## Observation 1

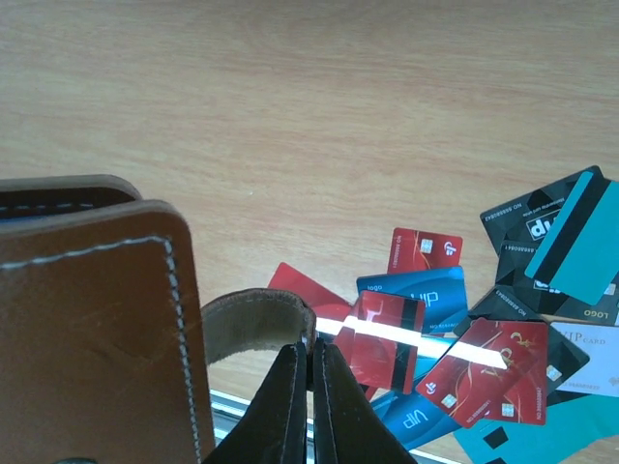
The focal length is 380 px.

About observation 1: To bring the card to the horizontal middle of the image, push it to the left.
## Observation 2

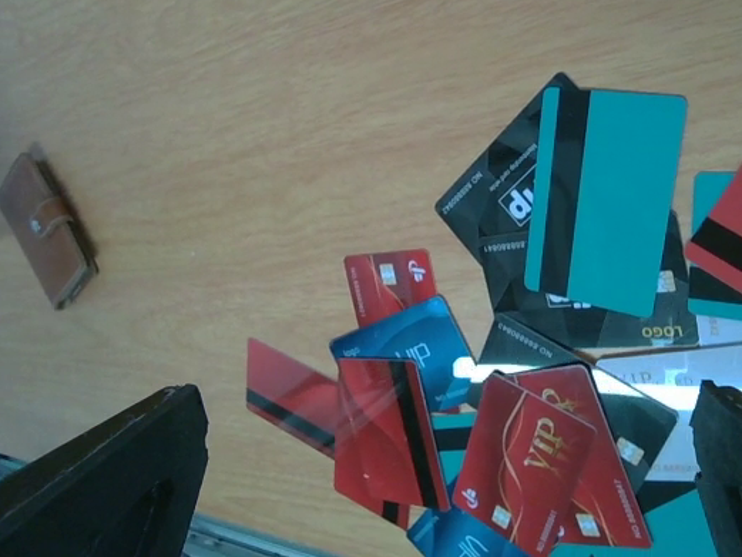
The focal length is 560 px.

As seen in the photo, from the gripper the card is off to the right.
